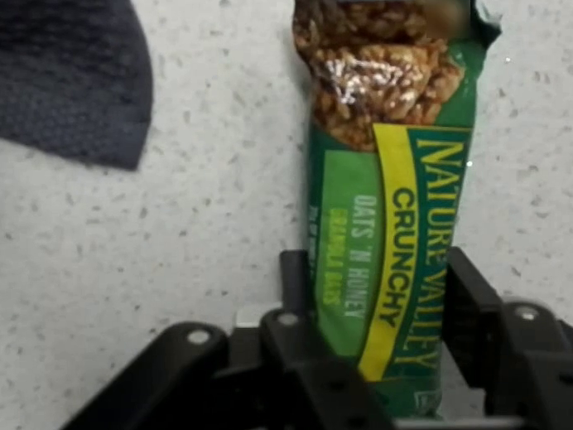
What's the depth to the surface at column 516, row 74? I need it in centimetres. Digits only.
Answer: 17.0
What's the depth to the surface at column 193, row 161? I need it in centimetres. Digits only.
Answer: 16.9
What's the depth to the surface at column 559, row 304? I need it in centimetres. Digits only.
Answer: 18.4
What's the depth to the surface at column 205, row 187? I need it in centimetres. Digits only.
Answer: 17.1
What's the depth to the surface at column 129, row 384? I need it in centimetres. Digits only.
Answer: 10.5
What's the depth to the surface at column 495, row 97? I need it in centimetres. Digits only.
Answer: 17.1
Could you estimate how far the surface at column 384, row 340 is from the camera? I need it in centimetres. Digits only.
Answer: 15.4
